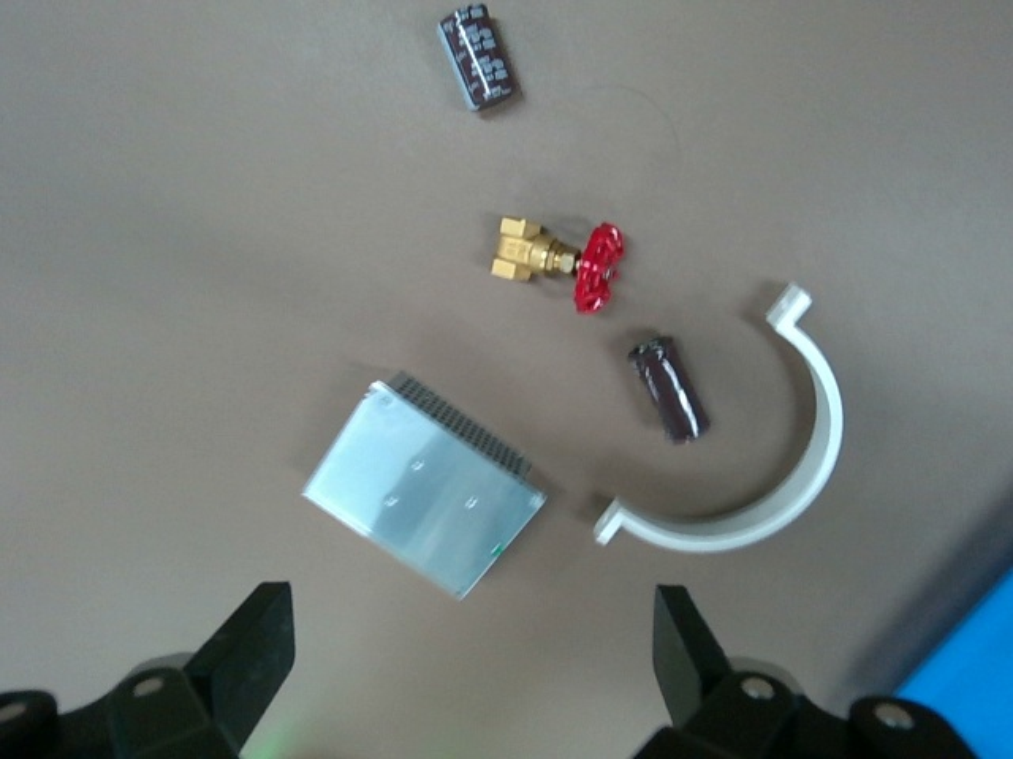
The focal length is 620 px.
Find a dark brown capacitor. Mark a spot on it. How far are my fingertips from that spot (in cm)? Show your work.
Where the fingertips would meet: pixel (473, 617), depth: about 16.4 cm
Dark brown capacitor: pixel (667, 389), depth: about 37.1 cm
Forward = object depth - fingertip depth = 37.1 - 16.4 = 20.7 cm
Right of the fingertips: about 10.4 cm
Down from the fingertips: about -6.0 cm
Distance = sqrt(forward^2 + right^2 + down^2) = sqrt(20.7^2 + 10.4^2 + (-6.0)^2) = 23.9 cm
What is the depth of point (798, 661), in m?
0.440
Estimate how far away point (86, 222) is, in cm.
40.5
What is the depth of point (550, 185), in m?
0.364
